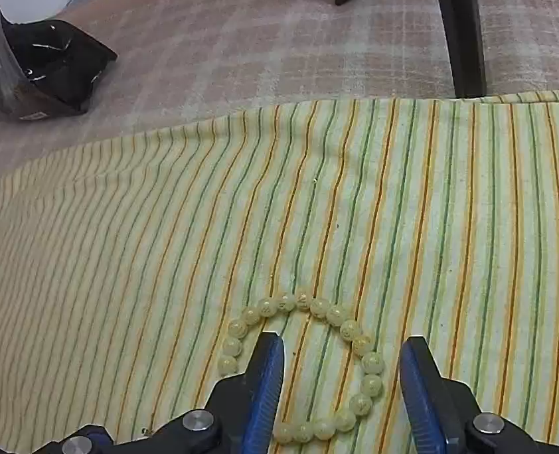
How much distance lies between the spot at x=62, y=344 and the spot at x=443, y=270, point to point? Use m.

0.191

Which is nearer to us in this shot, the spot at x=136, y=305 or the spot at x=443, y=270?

spot at x=443, y=270

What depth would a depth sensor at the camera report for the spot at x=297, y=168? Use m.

0.181

